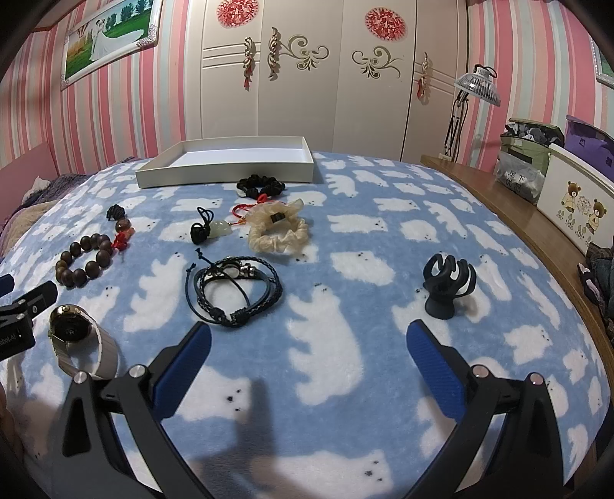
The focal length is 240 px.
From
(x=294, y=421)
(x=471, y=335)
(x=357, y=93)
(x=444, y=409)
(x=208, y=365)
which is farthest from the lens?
(x=357, y=93)

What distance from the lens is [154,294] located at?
173 mm

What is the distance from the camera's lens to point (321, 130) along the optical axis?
3.680 feet

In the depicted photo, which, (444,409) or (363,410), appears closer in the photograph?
(444,409)

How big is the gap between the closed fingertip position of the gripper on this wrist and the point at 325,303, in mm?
58

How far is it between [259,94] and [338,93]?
396 mm

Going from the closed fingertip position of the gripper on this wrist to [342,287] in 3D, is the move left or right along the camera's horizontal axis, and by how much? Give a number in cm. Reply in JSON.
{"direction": "right", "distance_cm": 2.9}

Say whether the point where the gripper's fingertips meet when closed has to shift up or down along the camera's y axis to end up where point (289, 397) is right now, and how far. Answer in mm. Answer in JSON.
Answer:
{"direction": "down", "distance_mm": 51}

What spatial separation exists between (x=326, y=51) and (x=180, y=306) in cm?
126.6

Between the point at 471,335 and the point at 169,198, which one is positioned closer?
the point at 471,335

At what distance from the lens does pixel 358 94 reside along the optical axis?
100.2 cm

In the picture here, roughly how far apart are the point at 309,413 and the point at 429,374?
7.5cm

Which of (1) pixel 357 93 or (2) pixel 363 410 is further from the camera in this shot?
(1) pixel 357 93

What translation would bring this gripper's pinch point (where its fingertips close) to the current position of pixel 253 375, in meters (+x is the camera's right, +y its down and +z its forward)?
(-0.035, 0.042, 0.003)

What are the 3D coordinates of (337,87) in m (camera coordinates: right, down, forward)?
(0.152, -0.835, 0.981)

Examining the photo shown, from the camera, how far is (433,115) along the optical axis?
41.23 inches

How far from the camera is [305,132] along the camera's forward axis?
1124mm

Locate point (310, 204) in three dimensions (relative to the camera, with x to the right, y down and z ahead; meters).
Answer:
(0.004, -0.065, 0.321)

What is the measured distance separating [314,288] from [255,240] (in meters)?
0.075

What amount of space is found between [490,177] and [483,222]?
0.612 meters

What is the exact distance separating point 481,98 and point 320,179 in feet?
2.295

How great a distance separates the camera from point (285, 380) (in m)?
0.132

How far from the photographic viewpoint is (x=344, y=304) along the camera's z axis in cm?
18.6

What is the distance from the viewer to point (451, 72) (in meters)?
0.883

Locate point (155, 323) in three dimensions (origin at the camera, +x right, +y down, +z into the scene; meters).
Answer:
(-0.119, 0.056, 0.151)

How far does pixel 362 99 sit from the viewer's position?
3.348ft

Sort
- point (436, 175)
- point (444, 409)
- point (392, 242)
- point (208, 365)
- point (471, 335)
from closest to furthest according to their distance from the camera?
point (444, 409)
point (208, 365)
point (471, 335)
point (392, 242)
point (436, 175)
